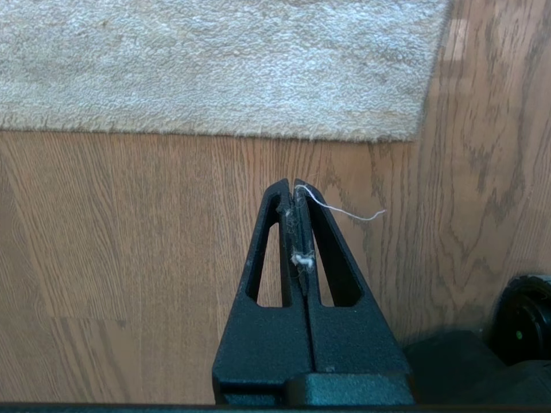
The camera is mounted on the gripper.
For the floor located at [63, 240] and the surface at [325, 120], which is farther from the camera? The floor located at [63, 240]
which one closer to camera, the surface at [497, 393] or the surface at [222, 65]? The surface at [497, 393]
Which would the camera see as farther away: the surface at [179, 69] or the surface at [451, 242]? The surface at [451, 242]
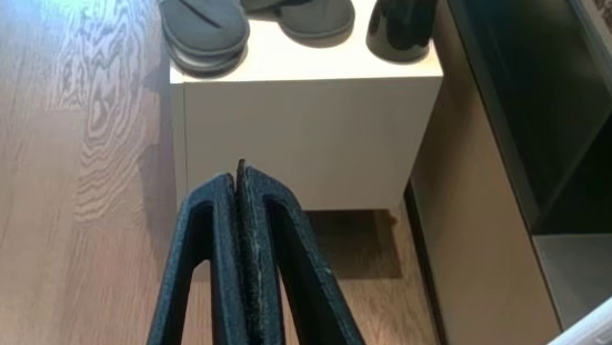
For the floor located at [43, 288] and the surface at [529, 283], which is farther from the camera? The floor located at [43, 288]
which one closer to camera, the surface at [228, 45] or the surface at [102, 219]? The surface at [228, 45]
Which would the camera see as farther away: the surface at [149, 186] or the surface at [491, 74]? The surface at [149, 186]
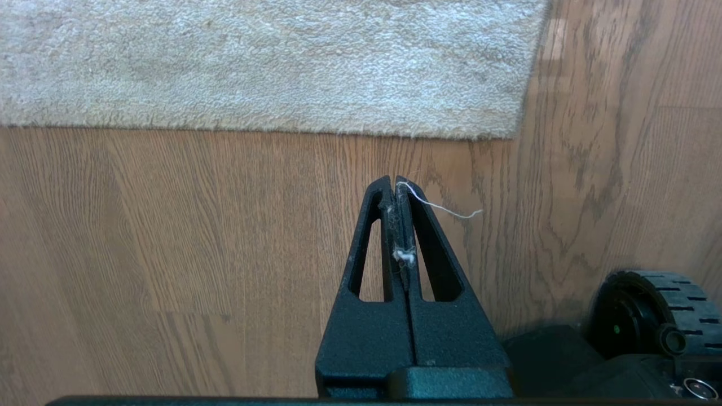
For the surface at [496, 56] and the surface at [243, 376], which is farther from the camera? The surface at [243, 376]
which one closer to camera, the surface at [655, 105] or the surface at [640, 378]? The surface at [640, 378]
Which would the camera see as farther away: the surface at [234, 226] or the surface at [602, 370]? The surface at [234, 226]
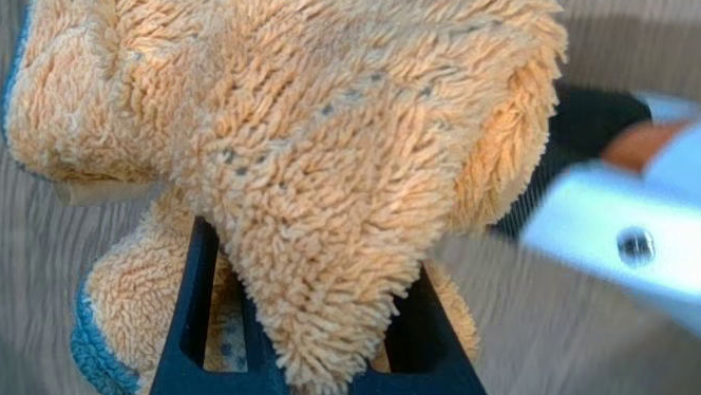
For the surface at [659, 217] and the surface at [6, 22], which is farther from the camera? The surface at [6, 22]
which one closer to camera, the surface at [557, 193] or the surface at [666, 322]? The surface at [557, 193]
Which would the camera see as farther away: the surface at [559, 364] or the surface at [627, 206]? The surface at [559, 364]
